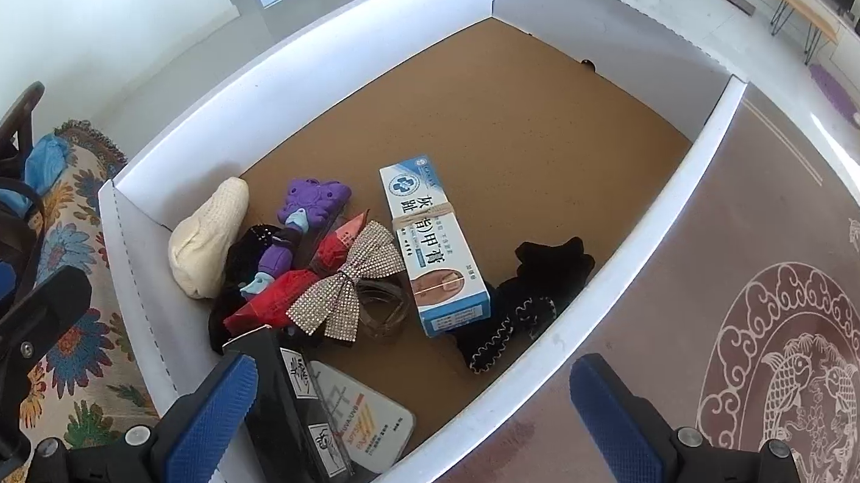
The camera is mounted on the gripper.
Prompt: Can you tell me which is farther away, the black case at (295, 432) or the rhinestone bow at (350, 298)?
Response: the rhinestone bow

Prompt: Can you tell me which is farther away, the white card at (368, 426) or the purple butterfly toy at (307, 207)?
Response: the purple butterfly toy

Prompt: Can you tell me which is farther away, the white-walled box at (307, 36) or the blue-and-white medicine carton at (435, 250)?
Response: the white-walled box

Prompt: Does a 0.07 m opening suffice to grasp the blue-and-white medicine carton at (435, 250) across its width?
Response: yep

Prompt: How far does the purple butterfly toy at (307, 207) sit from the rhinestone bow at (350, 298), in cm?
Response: 9.6 cm

